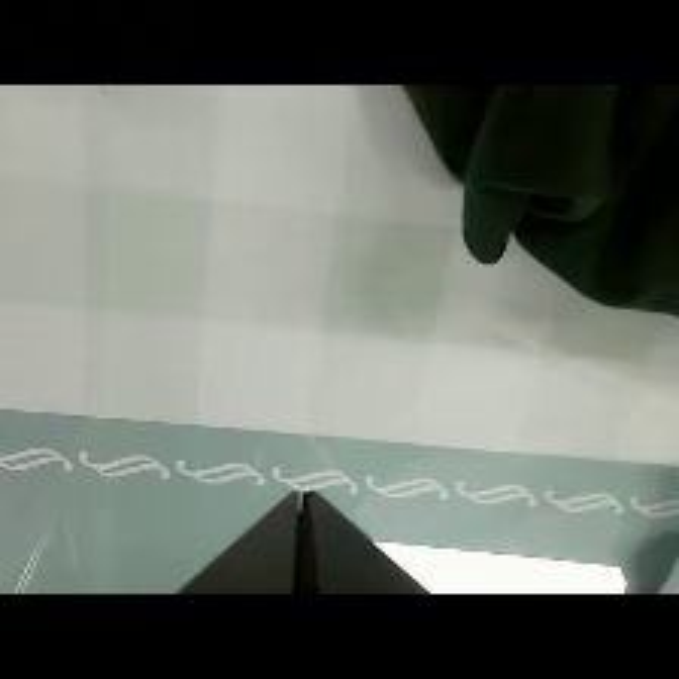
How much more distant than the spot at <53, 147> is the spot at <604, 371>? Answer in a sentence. That's about 4.6 centimeters.
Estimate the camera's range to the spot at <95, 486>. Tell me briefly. Estimated at 27.4 centimeters.
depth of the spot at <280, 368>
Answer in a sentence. Its depth is about 25.7 centimeters.
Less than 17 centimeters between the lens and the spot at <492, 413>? No
